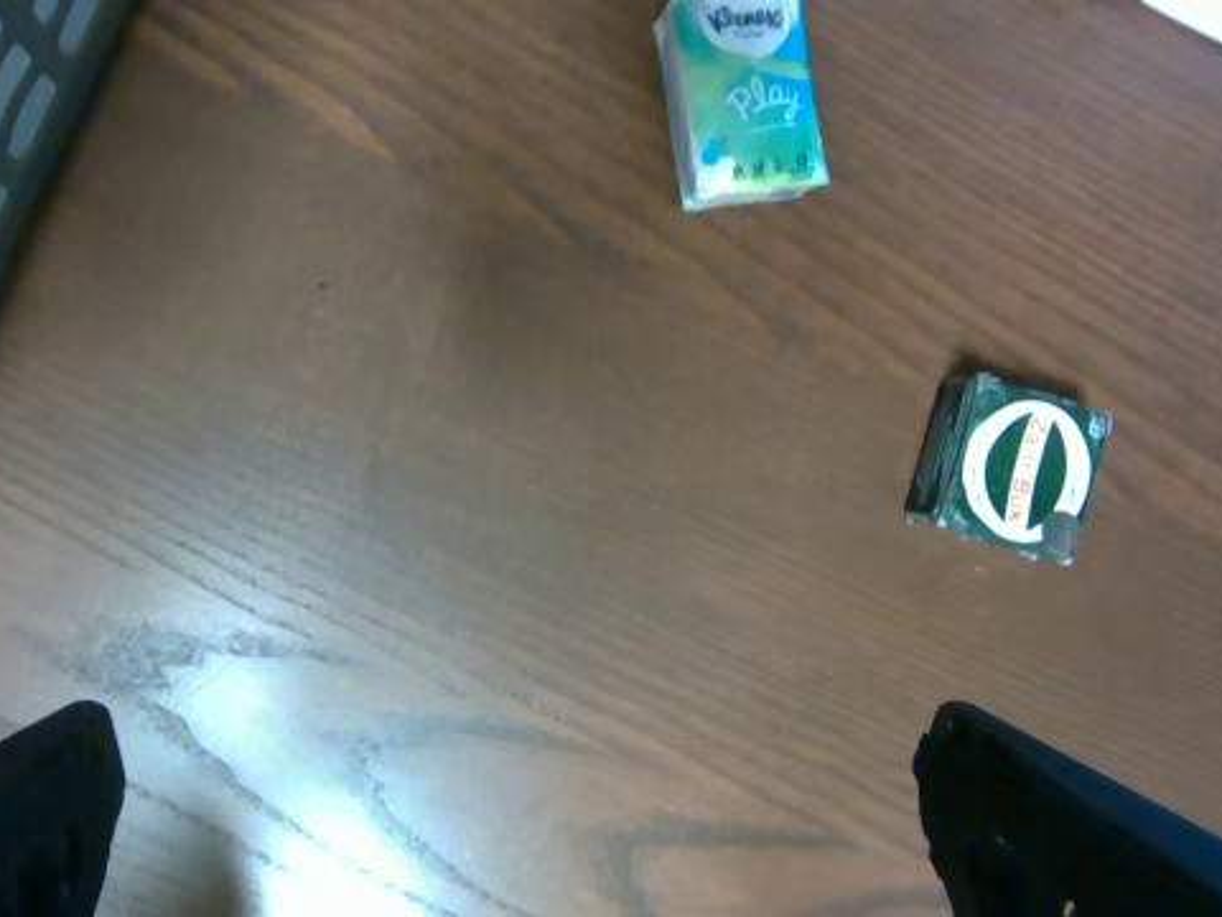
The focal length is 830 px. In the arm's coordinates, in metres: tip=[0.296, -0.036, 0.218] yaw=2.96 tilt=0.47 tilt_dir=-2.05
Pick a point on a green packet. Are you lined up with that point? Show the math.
Green packet: pixel (737, 62)
Where the gripper would land: (422, 541)
Offset right in the image ≈ 0.108 m
Offset up in the image ≈ 0.175 m
Image right, in the arm's axes = (cos(yaw), sin(yaw)) = (cos(2.96), sin(2.96)) = (-0.984, 0.181)
Image up, in the arm's axes = (-sin(yaw), cos(yaw)) = (-0.181, -0.984)
Move = offset right × image right + offset up × image up = 0.108 × (-0.984, 0.181) + 0.175 × (-0.181, -0.984) = (-0.138, -0.153) m
New position = tip + move = (0.296, -0.036) + (-0.138, -0.153) = (0.158, -0.189) m
Length of the move = √((-0.138)² + (-0.153)²) = 0.206 m
Lined up (within 0.02 m)? 0.206 ≥ 0.02, so no
